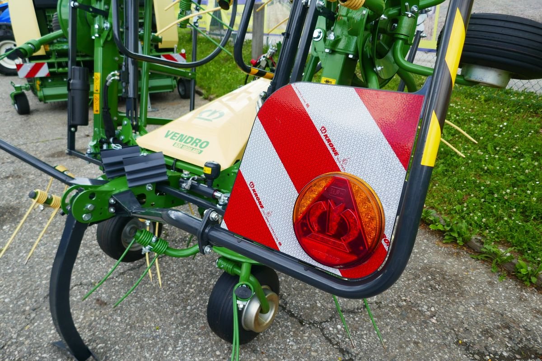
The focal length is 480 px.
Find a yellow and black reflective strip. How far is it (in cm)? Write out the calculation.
Pixel: (445, 82)
Endpoints: (427, 165), (465, 1)
Span in pixels = √((465 - 427)² + (165 - 1)²) = 168 px
True span ≈ 21.6 cm
Distance from the camera = focal length × true span / span in pixels = 480 × 21.6 / 168 = 61.7 cm
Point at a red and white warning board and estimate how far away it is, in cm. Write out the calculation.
Pixel: (317, 151)
Endpoints: (223, 227), (422, 95)
Span in pixels = √((422 - 223)² + (227 - 95)²) = 239 px
True span ≈ 37.7 cm
Distance from the camera = focal length × true span / span in pixels = 480 × 37.7 / 239 = 75.7 cm
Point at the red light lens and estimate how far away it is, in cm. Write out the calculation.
Pixel: (338, 220)
Endpoints: (322, 175), (354, 266)
Span in pixels = √((354 - 322)² + (266 - 175)²) = 96 px
True span ≈ 14.5 cm
Distance from the camera = focal length × true span / span in pixels = 480 × 14.5 / 96 = 72.5 cm
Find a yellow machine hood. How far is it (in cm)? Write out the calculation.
Pixel: (209, 129)
Endpoints: (142, 147), (268, 85)
Span in pixels = √((268 - 142)² + (147 - 85)²) = 140 px
True span ≈ 39.9 cm
Distance from the camera = focal length × true span / span in pixels = 480 × 39.9 / 140 = 136.8 cm
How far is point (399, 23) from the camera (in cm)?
95.5
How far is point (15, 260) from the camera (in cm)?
141.2
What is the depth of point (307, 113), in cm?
75.9
